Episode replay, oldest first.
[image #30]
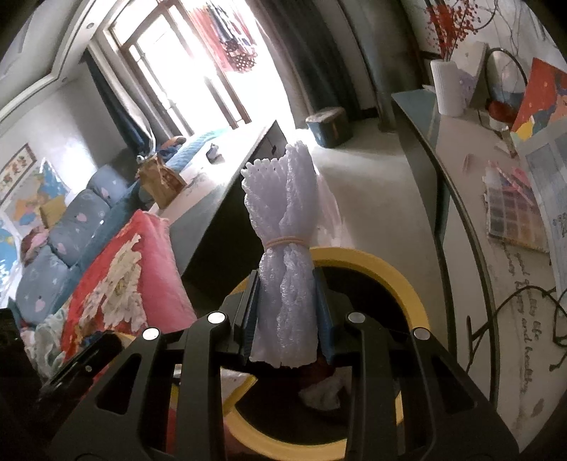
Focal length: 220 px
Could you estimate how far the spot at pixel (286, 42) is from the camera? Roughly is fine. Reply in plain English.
I'd estimate 124 centimeters.
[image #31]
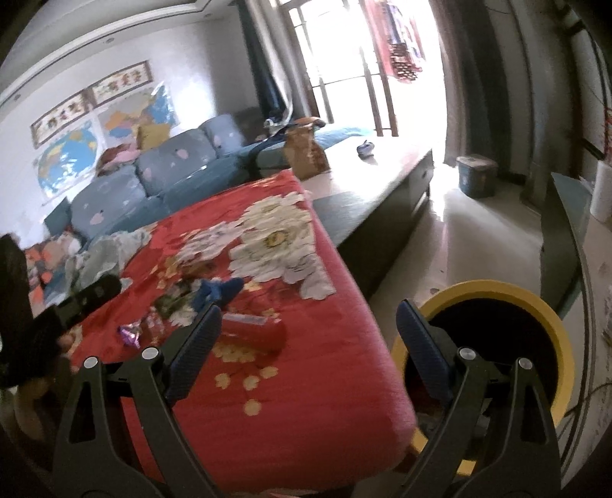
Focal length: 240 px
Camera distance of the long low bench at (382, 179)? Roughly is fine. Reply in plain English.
88 centimeters, roughly.
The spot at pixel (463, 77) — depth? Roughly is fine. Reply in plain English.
It's 108 centimeters away.
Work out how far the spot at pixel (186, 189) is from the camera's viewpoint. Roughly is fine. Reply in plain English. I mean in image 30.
102 centimeters or so.
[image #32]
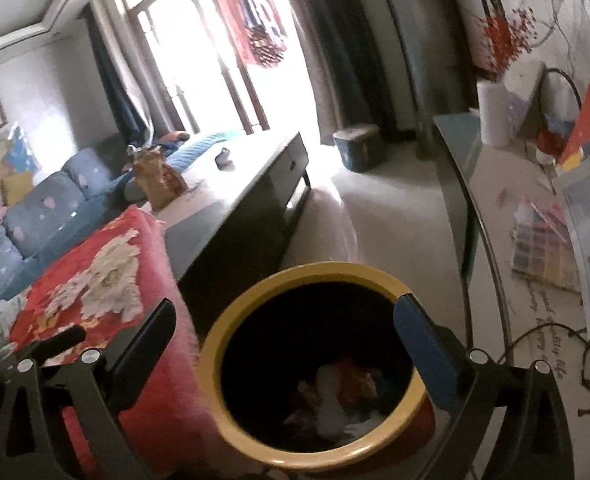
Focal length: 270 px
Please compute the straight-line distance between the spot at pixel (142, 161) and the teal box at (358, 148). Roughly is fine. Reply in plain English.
Somewhere around 123 centimeters.
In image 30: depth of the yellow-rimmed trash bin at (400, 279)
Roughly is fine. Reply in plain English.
It's 21 centimeters away.
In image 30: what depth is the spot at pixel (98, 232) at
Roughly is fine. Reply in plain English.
It's about 161 centimeters away.
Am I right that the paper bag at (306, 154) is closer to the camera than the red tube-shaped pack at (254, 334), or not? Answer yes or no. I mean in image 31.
no
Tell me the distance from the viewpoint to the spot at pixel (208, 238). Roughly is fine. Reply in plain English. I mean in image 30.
The spot at pixel (208, 238) sits about 65 centimeters away.
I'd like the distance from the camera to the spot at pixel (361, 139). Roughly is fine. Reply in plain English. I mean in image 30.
That's 147 centimeters.
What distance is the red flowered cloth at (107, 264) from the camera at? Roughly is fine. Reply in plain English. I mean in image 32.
About 45 centimeters.
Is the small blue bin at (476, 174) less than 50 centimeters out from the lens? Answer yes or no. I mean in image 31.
no
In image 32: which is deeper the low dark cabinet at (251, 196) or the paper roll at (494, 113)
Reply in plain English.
That would be the low dark cabinet.
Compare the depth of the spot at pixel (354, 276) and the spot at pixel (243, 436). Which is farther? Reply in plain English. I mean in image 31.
My answer is the spot at pixel (354, 276).
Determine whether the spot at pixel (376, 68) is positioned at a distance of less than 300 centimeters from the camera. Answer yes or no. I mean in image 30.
yes
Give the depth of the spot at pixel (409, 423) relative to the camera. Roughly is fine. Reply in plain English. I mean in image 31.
14 centimeters, roughly.
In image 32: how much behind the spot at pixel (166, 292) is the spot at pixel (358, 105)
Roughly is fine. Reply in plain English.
My estimate is 128 centimeters.
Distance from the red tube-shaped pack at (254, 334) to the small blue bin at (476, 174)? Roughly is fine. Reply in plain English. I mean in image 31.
Approximately 165 centimeters.
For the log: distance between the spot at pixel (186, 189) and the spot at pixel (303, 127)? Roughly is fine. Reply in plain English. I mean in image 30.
Around 122 centimeters.
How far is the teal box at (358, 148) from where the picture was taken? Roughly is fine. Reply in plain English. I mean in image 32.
Roughly 158 centimeters.
